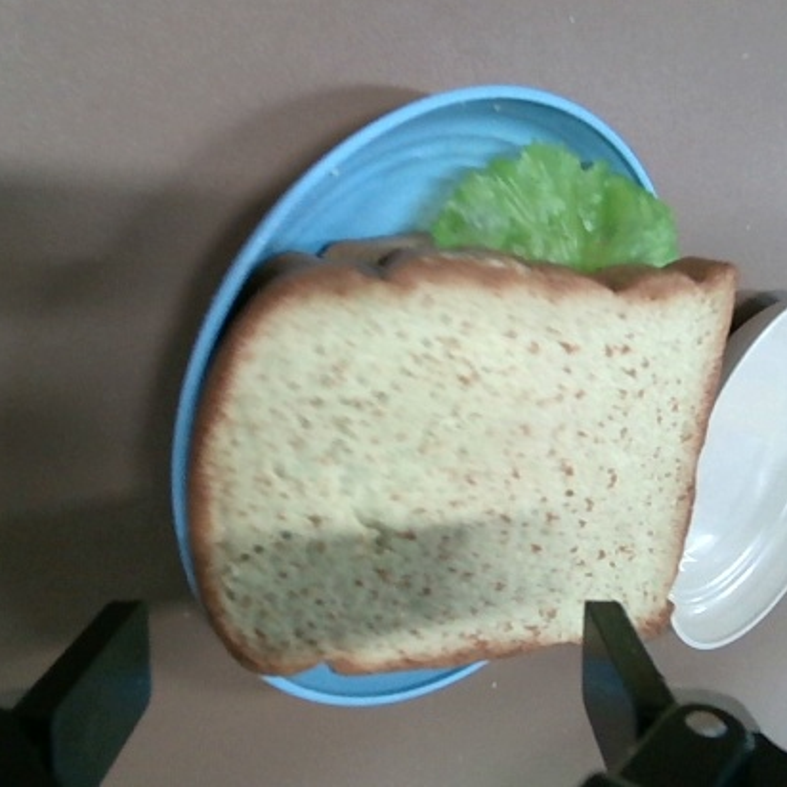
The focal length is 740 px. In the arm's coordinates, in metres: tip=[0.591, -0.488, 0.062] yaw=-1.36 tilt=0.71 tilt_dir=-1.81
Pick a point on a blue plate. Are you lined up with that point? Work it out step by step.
Blue plate: at (384, 180)
Going straight down, the gripper lands at: (310, 560)
Offset right in the picture ≈ 0.052 m
Offset up in the picture ≈ 0.083 m
Picture right, in the arm's axes = (cos(yaw), sin(yaw)) = (cos(-1.36), sin(-1.36)) = (0.209, -0.978)
Picture up, in the arm's axes = (-sin(yaw), cos(yaw)) = (0.978, 0.209)
Move = offset right × picture right + offset up × picture up = 0.052 × (0.209, -0.978) + 0.083 × (0.978, 0.209) = (0.092, -0.034) m
Goal = tip + move = (0.591, -0.488) + (0.092, -0.034) = (0.683, -0.522) m
Distance to move = √(0.092² + (-0.034)²) = 0.098 m
Lined up (within 0.02 m)? 0.098 ≥ 0.02, so no
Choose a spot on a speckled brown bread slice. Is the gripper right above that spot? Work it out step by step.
Speckled brown bread slice: at (449, 444)
Going straight down, the gripper lands at: (310, 560)
Offset right in the picture ≈ 0.038 m
Offset up in the picture ≈ 0.024 m
Picture right, in the arm's axes = (cos(yaw), sin(yaw)) = (cos(-1.36), sin(-1.36)) = (0.209, -0.978)
Picture up, in the arm's axes = (-sin(yaw), cos(yaw)) = (0.978, 0.209)
Move = offset right × picture right + offset up × picture up = 0.038 × (0.209, -0.978) + 0.024 × (0.978, 0.209) = (0.031, -0.032) m
Goal = tip + move = (0.591, -0.488) + (0.031, -0.032) = (0.622, -0.520) m
Distance to move = √(0.031² + (-0.032)²) = 0.045 m
Lined up (within 0.02 m)? 0.045 ≥ 0.02, so no
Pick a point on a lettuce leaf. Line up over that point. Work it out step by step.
Lettuce leaf: at (543, 205)
Going straight down, the gripper lands at: (310, 560)
Offset right in the picture ≈ 0.097 m
Offset up in the picture ≈ 0.072 m
Picture right, in the arm's axes = (cos(yaw), sin(yaw)) = (cos(-1.36), sin(-1.36)) = (0.209, -0.978)
Picture up, in the arm's axes = (-sin(yaw), cos(yaw)) = (0.978, 0.209)
Move = offset right × picture right + offset up × picture up = 0.097 × (0.209, -0.978) + 0.072 × (0.978, 0.209) = (0.091, -0.080) m
Goal = tip + move = (0.591, -0.488) + (0.091, -0.080) = (0.682, -0.568) m
Distance to move = √(0.091² + (-0.080)²) = 0.121 m
Already lined up (within 0.02 m)? 0.121 ≥ 0.02, so no
